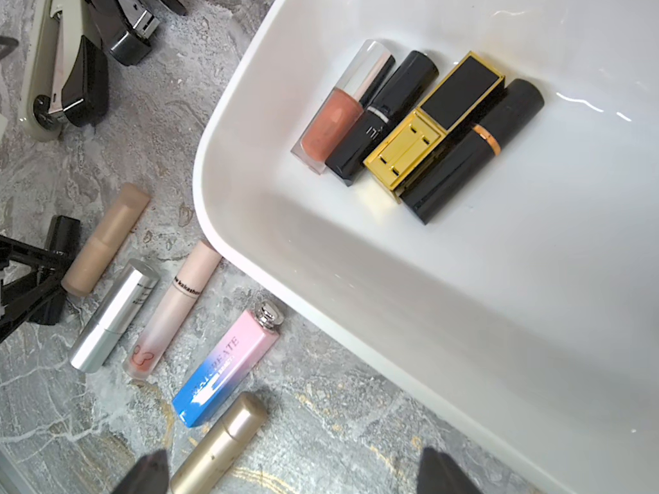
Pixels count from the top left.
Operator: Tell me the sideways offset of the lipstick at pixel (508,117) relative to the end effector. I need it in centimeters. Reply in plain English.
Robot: The horizontal offset in the image from the tool tip to the lipstick at pixel (508,117) is 10.0 centimeters right.
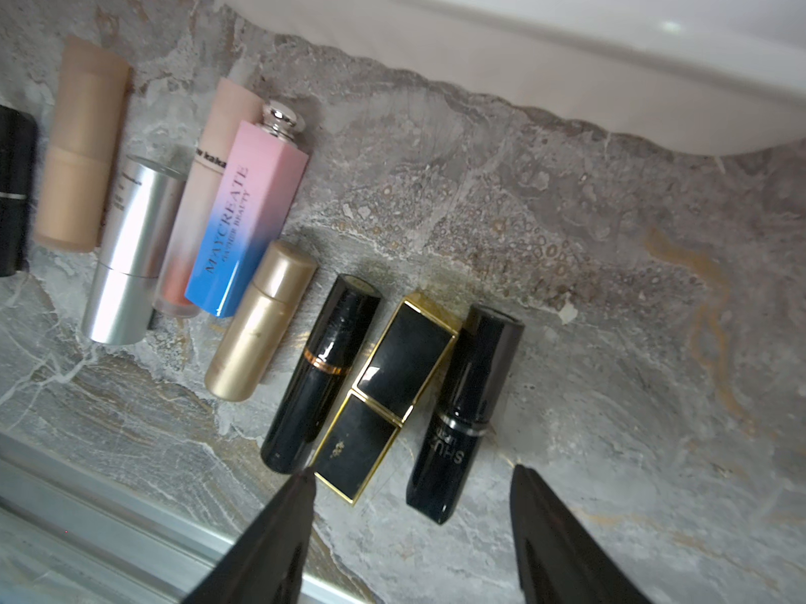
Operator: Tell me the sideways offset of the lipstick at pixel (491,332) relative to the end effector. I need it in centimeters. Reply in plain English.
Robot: The horizontal offset in the image from the tool tip to the lipstick at pixel (491,332) is 2.5 centimeters right.
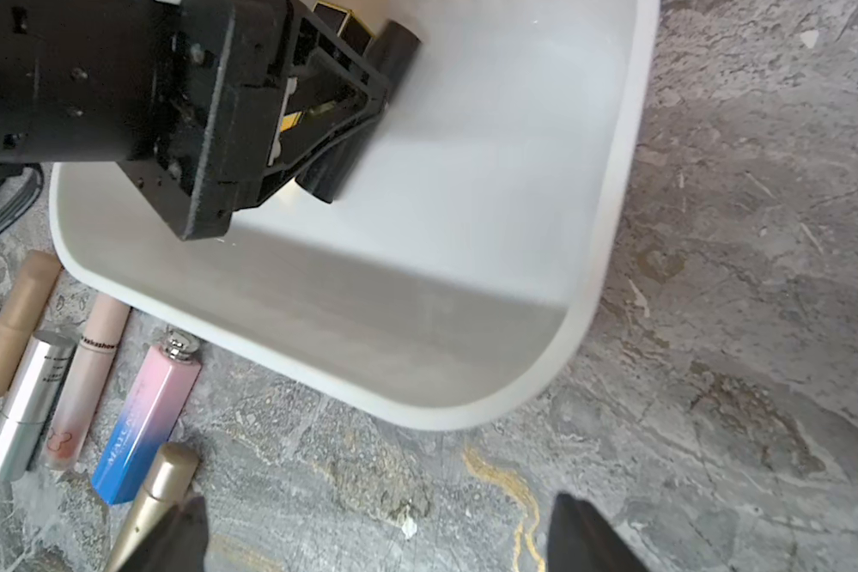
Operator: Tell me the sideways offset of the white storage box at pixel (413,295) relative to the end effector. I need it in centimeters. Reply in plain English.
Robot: The horizontal offset in the image from the tool tip to the white storage box at pixel (413,295) is 1.0 centimeters right.
